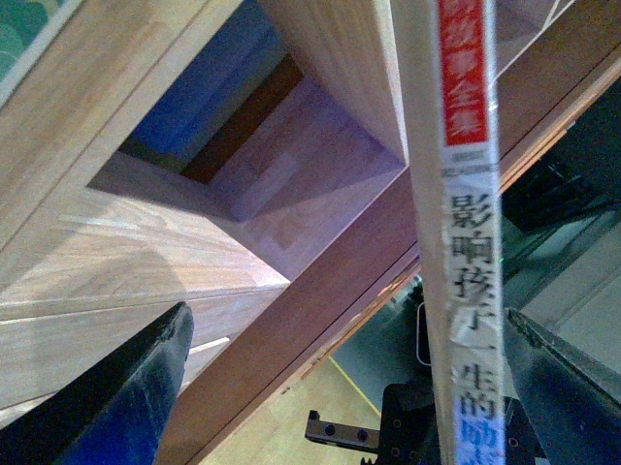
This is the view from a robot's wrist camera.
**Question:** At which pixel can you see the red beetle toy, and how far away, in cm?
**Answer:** Not found

**Question:** Say which is more distant from the camera: the spot at pixel column 269, row 163 or the spot at pixel column 46, row 163.
**Answer:** The spot at pixel column 269, row 163

**Question:** How much more depth does the spot at pixel column 186, row 33 have than the spot at pixel column 558, row 343?
**Answer:** 9.6 cm

**Question:** What depth would a depth sensor at the camera report for the paperback seen at column 466, row 242?
**Answer:** 7.2 cm

